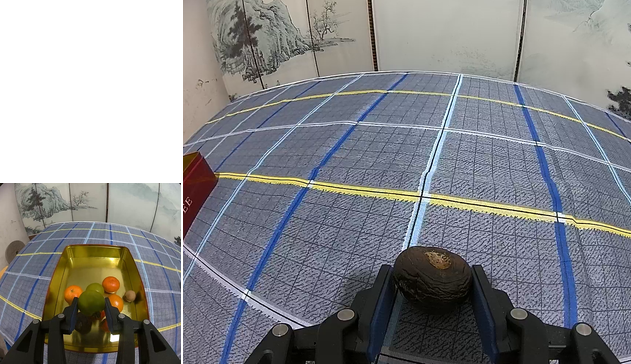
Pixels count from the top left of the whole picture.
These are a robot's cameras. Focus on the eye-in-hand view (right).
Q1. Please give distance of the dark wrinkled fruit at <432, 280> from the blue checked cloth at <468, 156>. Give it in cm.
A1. 13.7 cm

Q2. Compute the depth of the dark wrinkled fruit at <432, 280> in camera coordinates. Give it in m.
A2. 0.092 m

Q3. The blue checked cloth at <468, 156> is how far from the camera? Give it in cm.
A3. 20.2 cm

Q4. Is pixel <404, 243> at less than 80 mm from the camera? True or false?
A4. False

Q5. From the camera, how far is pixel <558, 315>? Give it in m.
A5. 0.091 m

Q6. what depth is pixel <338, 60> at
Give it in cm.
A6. 88.9 cm

